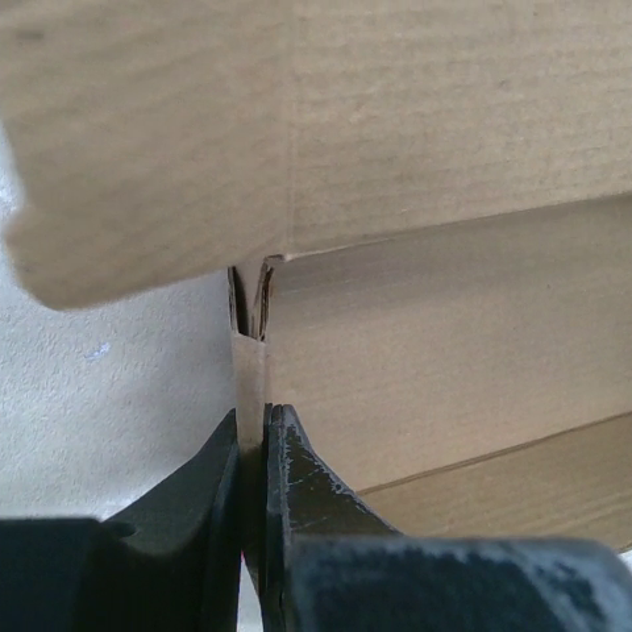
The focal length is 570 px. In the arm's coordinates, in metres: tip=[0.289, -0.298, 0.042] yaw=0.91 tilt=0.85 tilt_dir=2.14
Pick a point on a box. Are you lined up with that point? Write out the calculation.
Box: pixel (465, 157)
Where the gripper would land if lowered straight down: (233, 393)
Error right in the image ≈ 0.023 m
Error up in the image ≈ 0.057 m
Image right, in the arm's axes = (cos(yaw), sin(yaw)) = (cos(0.91), sin(0.91)) = (0.614, 0.790)
Image up, in the arm's axes = (-sin(yaw), cos(yaw)) = (-0.790, 0.614)
Move = error right × image right + error up × image up = 0.023 × (0.614, 0.790) + 0.057 × (-0.790, 0.614) = (-0.031, 0.053) m
Goal = tip + move = (0.289, -0.298) + (-0.031, 0.053) = (0.258, -0.245) m
Length of the move = √((-0.031)² + 0.053²) = 0.061 m
Lined up (within 0.02 m)? 0.061 ≥ 0.02, so no
